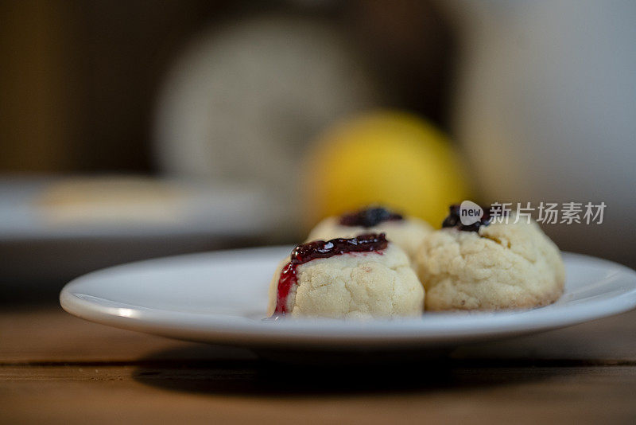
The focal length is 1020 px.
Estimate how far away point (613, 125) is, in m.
0.447
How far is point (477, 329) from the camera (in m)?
0.215
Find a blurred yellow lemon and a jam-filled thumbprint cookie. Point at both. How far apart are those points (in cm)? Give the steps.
Blurred yellow lemon: pixel (383, 168), depth ≈ 50.6 cm
Jam-filled thumbprint cookie: pixel (347, 281), depth ≈ 25.4 cm
Difference across the image ≈ 4.6 cm
Depth difference = 50.6 - 25.4 = 25.2 cm
Straight-line distance = sqrt(difference across the image^2 + depth difference^2) = sqrt(4.6^2 + 25.2^2) = 25.6 cm
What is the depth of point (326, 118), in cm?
71.3
